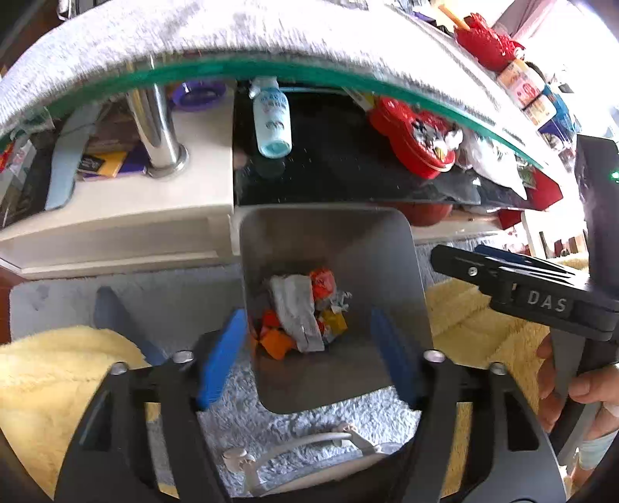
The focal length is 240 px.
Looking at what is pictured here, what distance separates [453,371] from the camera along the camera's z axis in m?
0.067

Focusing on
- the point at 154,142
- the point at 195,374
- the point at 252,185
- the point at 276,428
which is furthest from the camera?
the point at 276,428

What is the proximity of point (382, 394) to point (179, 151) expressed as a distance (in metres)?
0.549

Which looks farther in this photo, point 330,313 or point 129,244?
point 330,313

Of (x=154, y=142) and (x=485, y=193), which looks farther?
(x=485, y=193)

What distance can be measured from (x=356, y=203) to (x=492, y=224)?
0.652 meters

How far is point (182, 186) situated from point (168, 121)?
0.071 meters

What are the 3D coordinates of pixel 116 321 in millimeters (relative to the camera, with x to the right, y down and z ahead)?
(-363, 135, 322)

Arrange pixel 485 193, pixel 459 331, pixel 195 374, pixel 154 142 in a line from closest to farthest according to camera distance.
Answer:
pixel 195 374, pixel 154 142, pixel 459 331, pixel 485 193

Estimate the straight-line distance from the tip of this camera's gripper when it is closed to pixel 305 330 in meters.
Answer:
0.259

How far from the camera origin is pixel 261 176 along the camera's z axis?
25.7 cm

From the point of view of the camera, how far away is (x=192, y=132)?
238 millimetres

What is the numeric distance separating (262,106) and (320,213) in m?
0.148

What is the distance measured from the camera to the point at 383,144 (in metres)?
0.332

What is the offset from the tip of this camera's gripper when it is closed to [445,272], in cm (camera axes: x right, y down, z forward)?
(8.7, -2.0, 0.3)

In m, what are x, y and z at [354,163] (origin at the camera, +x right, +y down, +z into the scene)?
(0.060, -0.115, 0.303)

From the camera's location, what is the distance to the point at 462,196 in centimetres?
37.0

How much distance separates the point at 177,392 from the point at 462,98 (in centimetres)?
23.5

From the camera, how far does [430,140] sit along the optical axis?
0.305 m

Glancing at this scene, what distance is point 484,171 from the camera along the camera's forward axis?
0.341 m

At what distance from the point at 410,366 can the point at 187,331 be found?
1.306ft

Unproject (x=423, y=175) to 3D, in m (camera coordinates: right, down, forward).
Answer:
(0.176, -0.114, 0.329)

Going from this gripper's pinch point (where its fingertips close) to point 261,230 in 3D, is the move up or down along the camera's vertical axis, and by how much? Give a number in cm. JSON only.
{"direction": "up", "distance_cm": 5.3}

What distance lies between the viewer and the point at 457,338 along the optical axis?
0.278 metres

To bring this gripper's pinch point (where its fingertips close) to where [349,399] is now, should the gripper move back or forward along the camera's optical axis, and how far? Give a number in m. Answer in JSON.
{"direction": "forward", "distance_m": 0.060}

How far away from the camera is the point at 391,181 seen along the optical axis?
1.022ft
